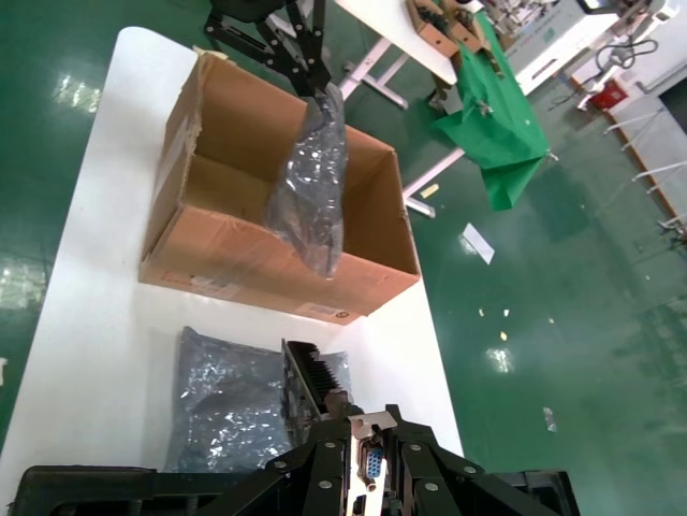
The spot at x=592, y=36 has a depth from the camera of 267.7 centimeters.
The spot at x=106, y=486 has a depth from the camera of 26.1 centimeters.
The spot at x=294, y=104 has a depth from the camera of 58.1 centimeters.
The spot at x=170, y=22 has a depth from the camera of 192.9 centimeters.
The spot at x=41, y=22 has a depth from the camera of 150.5 centimeters.
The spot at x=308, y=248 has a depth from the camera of 39.0 centimeters.
